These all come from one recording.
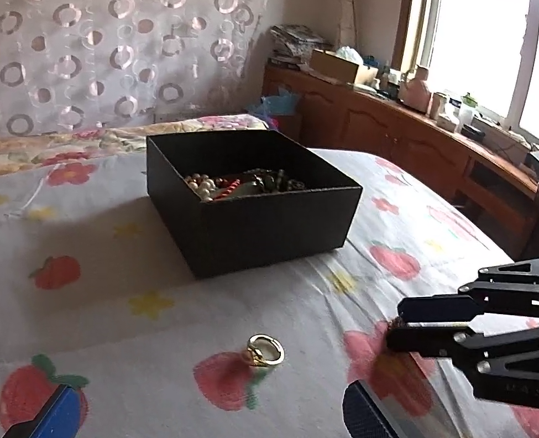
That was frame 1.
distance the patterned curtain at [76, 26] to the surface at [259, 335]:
201 cm
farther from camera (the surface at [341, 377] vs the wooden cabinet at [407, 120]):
the wooden cabinet at [407, 120]
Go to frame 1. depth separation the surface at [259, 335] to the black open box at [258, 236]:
4 cm
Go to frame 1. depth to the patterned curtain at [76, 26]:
146 cm
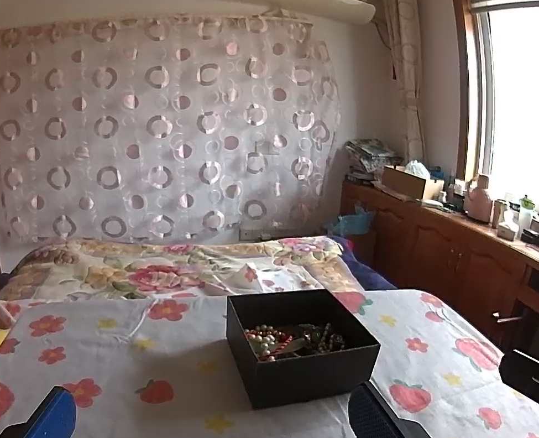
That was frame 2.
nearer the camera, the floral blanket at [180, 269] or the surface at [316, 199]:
the floral blanket at [180, 269]
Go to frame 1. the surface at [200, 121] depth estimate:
139 cm
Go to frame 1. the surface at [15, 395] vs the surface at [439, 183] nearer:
the surface at [15, 395]
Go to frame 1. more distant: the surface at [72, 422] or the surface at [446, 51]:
the surface at [446, 51]
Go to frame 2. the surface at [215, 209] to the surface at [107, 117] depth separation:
37 cm
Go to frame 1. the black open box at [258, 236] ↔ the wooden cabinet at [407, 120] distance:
145 cm
